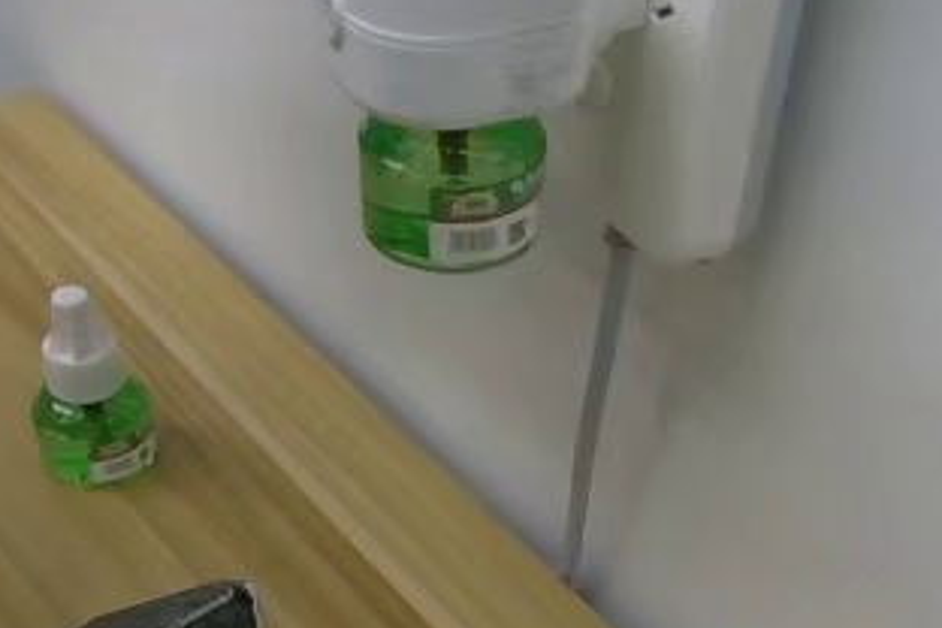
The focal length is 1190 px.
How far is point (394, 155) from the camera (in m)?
0.234
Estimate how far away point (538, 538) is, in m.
0.488
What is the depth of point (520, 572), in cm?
45.7
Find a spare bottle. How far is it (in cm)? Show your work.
Location: (86, 403)
Edges: (63, 284), (110, 484)
Apparent size = sqrt((110 - 63)**2 + (484 - 284)**2) = 205 px
Actual size ~ 8.3 cm
Depth = focal length * actual size / apparent size = 1190 * 8.3 / 205 = 48.2 cm
